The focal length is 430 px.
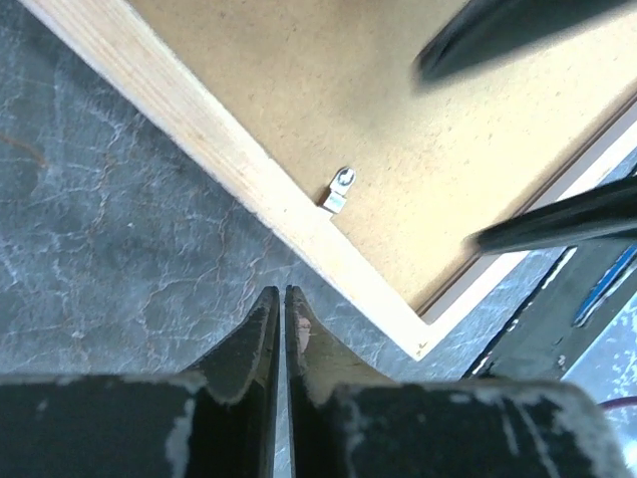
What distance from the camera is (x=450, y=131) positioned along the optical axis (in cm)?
16.3

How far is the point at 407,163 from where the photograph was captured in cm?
16.0

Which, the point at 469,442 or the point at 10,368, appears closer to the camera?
the point at 469,442

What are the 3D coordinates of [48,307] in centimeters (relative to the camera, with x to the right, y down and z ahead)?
(-8.4, 2.1, 12.9)

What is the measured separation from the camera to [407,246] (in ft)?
0.60

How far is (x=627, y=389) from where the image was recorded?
45.8 centimetres

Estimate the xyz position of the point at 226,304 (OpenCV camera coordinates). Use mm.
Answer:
(-35, 25, 163)

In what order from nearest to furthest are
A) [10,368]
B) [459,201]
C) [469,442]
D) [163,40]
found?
[469,442]
[163,40]
[10,368]
[459,201]

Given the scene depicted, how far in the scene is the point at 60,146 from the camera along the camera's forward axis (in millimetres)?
110

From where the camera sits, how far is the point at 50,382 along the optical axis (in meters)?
0.03

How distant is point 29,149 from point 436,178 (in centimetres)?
13.6

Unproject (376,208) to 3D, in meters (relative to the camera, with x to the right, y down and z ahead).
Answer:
(0.021, -0.011, 0.163)

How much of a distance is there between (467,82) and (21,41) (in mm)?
136

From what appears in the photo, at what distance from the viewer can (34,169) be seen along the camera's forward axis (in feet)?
0.36

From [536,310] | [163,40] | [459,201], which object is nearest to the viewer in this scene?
[163,40]

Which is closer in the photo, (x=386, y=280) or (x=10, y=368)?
(x=10, y=368)

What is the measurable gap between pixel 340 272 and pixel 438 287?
72 mm

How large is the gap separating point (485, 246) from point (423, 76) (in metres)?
0.05

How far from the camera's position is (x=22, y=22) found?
94 millimetres

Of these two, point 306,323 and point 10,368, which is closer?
point 306,323

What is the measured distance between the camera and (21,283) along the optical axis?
0.12 metres

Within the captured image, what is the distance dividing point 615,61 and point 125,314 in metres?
0.22
